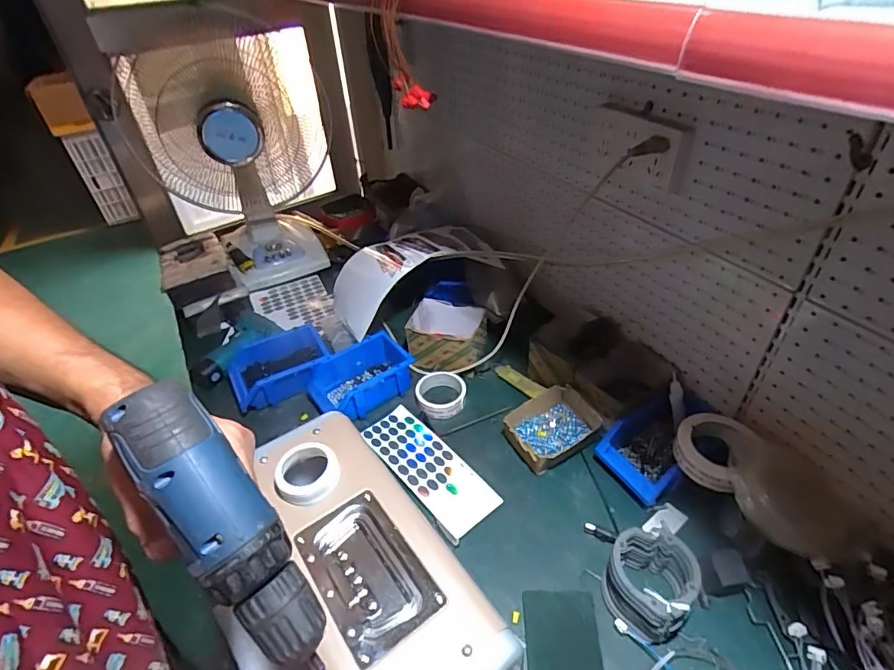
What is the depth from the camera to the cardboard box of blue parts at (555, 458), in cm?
82.2
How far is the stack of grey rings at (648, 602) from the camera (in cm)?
61.2
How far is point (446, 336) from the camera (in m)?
0.938
